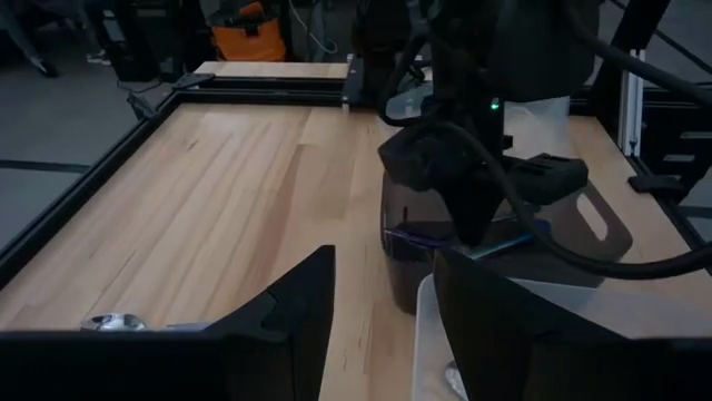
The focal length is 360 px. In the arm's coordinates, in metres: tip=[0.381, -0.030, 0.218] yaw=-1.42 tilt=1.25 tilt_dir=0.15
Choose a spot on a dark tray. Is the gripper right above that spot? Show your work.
Dark tray: at (579, 241)
Spot straight below the gripper: below the image
Error right in the image ≈ 0.202 m
Error up in the image ≈ 0.175 m
Image right, in the arm's axes = (cos(yaw), sin(yaw)) = (cos(-1.42), sin(-1.42)) = (0.150, -0.989)
Image up, in the arm's axes = (-sin(yaw), cos(yaw)) = (0.989, 0.150)
Move = error right × image right + error up × image up = 0.202 × (0.150, -0.989) + 0.175 × (0.989, 0.150) = (0.203, -0.174) m
Target = tip + move = (0.381, -0.030) + (0.203, -0.174) = (0.584, -0.204) m
Distance to move = √(0.203² + (-0.174)²) = 0.267 m
Lined up (within 0.02 m)? 0.267 ≥ 0.02, so no
